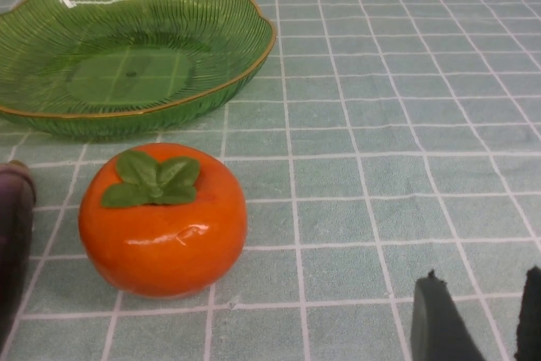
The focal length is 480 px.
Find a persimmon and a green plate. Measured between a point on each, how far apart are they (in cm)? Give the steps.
Persimmon: at (163, 210), depth ≈ 22.2 cm
Green plate: at (107, 69), depth ≈ 42.9 cm
Difference in the image plane ≈ 16.3 cm
Depth difference = 42.9 − 22.2 = 20.7 cm
Total distance = √(difference in the image plane² + depth difference²) = √(16.3² + 20.7²) = 26.3 cm
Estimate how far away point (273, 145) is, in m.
0.35
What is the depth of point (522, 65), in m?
0.44
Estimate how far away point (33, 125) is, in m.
0.32
